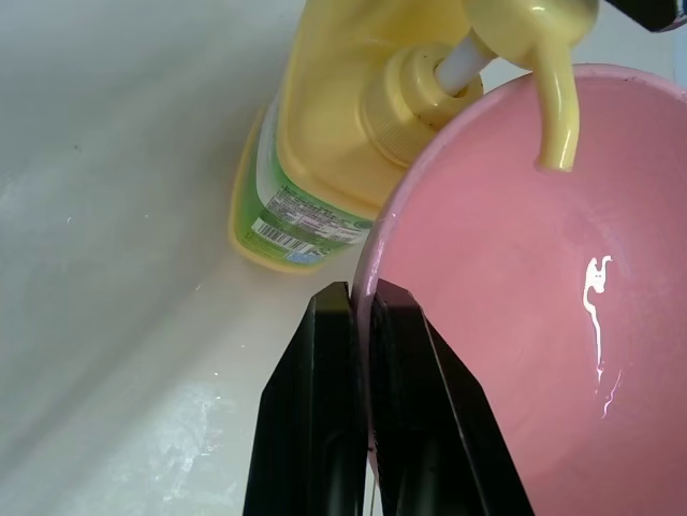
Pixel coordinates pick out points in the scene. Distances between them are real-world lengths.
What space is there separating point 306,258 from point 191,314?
0.076 metres

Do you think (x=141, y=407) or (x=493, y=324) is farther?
(x=141, y=407)

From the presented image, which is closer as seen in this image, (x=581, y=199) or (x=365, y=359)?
(x=365, y=359)

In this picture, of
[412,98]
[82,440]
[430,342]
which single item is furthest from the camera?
[82,440]

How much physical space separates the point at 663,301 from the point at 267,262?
16.8 cm

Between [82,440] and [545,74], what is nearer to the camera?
[545,74]

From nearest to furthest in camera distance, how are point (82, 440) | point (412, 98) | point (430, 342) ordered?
point (430, 342) → point (412, 98) → point (82, 440)

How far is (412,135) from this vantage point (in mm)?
126

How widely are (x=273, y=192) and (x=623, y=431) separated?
0.511 ft

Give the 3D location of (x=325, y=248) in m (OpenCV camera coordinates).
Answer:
(-0.006, -0.004, 0.197)

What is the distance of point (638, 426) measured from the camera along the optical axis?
0.152m

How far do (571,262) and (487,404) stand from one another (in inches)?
4.05

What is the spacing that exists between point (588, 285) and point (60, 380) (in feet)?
0.777

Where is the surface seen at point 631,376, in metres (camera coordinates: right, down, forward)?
(0.108, 0.044, 0.154)

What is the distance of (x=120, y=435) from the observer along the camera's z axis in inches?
8.21

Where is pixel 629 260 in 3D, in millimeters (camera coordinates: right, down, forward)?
(105, 1, 150)

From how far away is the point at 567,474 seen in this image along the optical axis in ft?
0.479

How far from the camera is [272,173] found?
158 mm

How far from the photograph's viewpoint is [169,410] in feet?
0.721

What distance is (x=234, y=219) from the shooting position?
212 millimetres

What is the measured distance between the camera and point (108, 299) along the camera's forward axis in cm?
21.9

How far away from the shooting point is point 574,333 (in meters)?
0.152

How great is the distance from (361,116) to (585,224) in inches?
3.37
